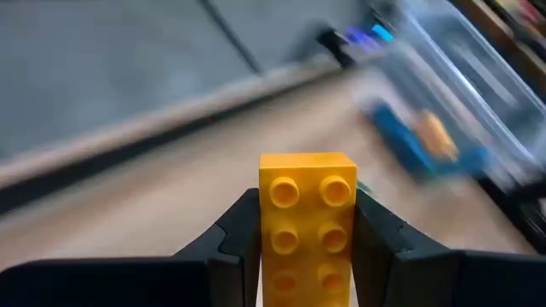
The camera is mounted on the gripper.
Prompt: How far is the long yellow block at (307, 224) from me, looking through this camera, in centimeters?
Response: 8.8 cm

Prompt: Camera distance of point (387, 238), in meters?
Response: 0.067 m

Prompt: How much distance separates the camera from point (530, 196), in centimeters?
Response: 47.9 cm

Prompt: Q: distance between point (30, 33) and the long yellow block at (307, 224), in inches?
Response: 64.8 in

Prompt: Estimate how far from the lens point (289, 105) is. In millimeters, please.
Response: 401 mm

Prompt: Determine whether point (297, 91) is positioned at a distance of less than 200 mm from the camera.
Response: no

